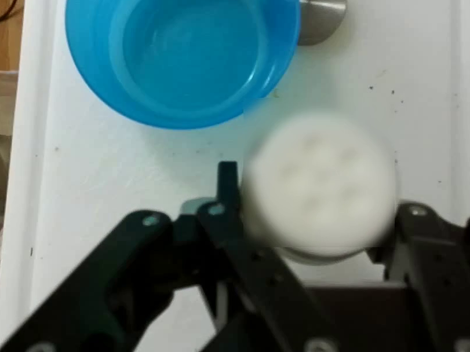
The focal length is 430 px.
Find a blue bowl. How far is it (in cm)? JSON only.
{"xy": [182, 5], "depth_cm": 25.9}
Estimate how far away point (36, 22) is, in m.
0.267
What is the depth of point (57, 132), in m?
0.260
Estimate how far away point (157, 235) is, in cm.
11.1
